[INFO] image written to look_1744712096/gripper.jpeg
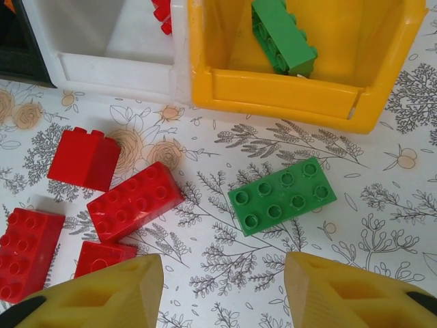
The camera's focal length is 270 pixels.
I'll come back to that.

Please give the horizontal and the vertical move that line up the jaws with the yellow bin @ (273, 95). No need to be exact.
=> right: 3cm, up: 4cm
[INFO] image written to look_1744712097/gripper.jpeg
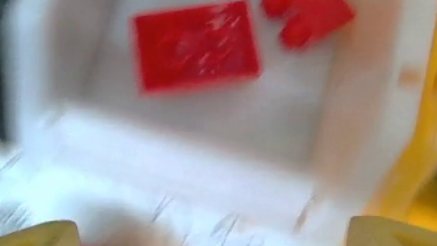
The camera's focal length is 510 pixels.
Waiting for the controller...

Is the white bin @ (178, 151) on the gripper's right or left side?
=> left
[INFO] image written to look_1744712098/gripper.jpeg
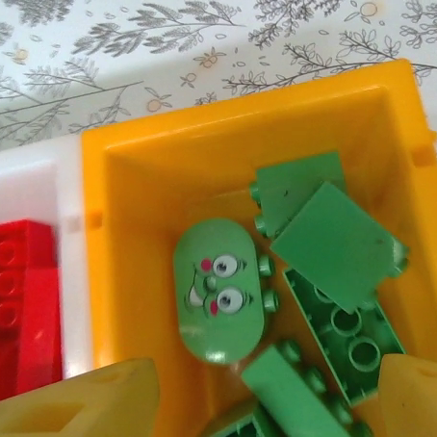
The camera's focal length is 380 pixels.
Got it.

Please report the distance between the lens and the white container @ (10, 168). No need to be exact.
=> 14cm
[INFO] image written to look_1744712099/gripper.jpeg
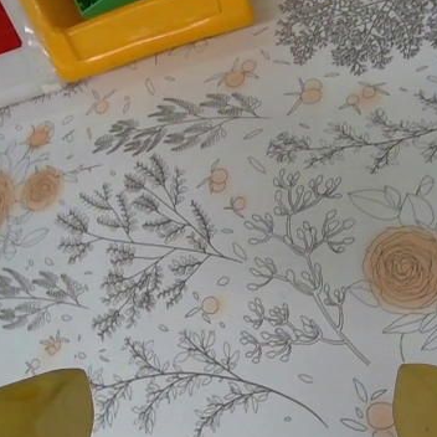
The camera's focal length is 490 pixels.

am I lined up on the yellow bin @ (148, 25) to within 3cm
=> no
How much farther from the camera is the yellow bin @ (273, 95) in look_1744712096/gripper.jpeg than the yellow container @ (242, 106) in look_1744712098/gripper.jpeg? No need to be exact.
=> 4cm
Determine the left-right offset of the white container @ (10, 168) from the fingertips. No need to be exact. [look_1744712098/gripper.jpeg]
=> left: 10cm
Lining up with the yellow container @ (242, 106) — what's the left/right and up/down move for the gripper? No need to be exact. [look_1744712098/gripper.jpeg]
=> left: 1cm, up: 6cm
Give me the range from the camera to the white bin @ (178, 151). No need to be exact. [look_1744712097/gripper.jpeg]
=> 17cm
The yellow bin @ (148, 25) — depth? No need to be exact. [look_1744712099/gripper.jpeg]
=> 26cm
